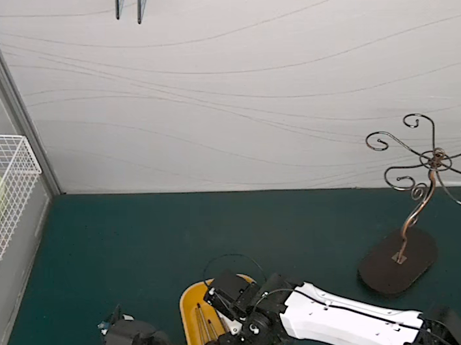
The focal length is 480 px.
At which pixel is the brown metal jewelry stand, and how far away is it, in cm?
(402, 260), 107.2 cm
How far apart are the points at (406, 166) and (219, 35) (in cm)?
45.2
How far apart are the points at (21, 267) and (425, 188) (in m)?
0.91
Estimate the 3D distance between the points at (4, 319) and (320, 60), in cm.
87.7
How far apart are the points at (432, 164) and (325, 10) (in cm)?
35.9
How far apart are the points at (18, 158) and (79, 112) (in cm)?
37.5
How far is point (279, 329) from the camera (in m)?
0.65
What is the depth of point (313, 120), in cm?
111.1
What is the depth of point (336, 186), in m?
1.25
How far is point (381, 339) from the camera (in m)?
0.55
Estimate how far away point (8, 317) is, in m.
1.05
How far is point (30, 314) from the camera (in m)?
1.02
